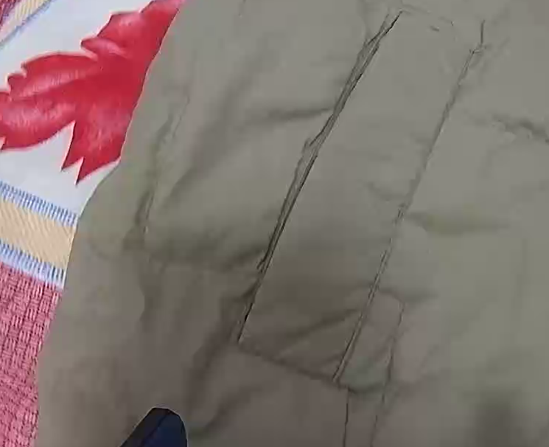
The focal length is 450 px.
Find how much deeper pixel x=35, y=1 is than pixel x=497, y=163 in this image. Give it in inches.
Answer:
1.8 in
Taking 4 in as the threshold, is pixel x=541, y=226 beyond it from the camera? Answer yes or no.
Answer:
yes
depth of pixel x=155, y=308
Give it in inches.
Answer:
5.8 in
Give me the range from the camera to pixel x=233, y=116. Give it in inches.
Answer:
6.1 in
Checking: how far is pixel x=287, y=182 from my camera right now in inches?
Answer:
6.1 in
